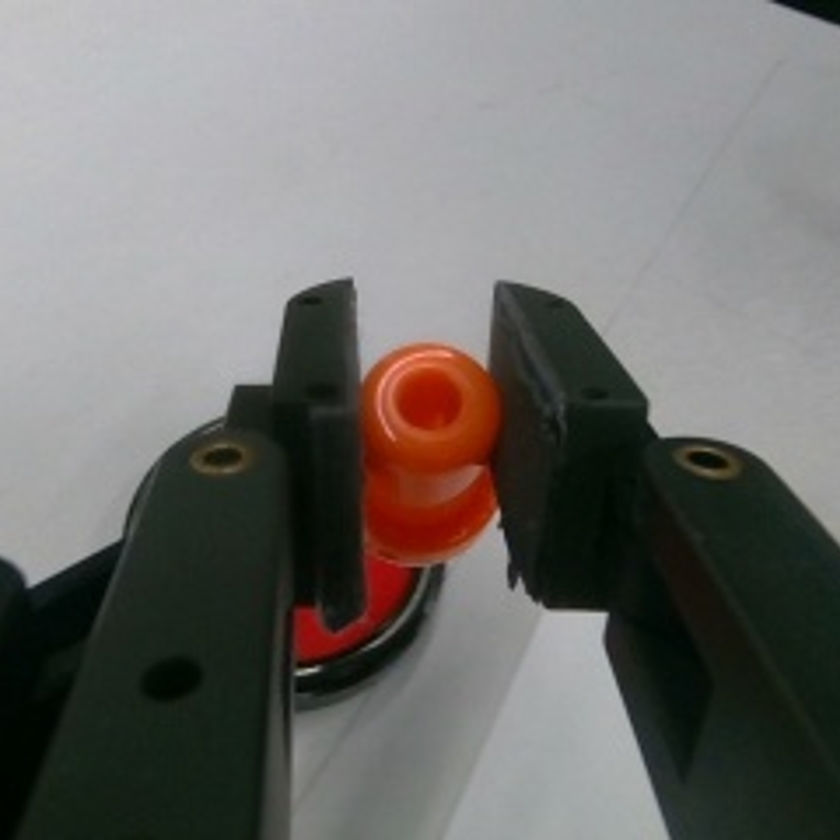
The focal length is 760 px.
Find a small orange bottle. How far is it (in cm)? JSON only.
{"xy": [428, 397], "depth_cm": 10.4}
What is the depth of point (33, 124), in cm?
25.2
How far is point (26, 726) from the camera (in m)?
0.062
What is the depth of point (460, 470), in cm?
10.2
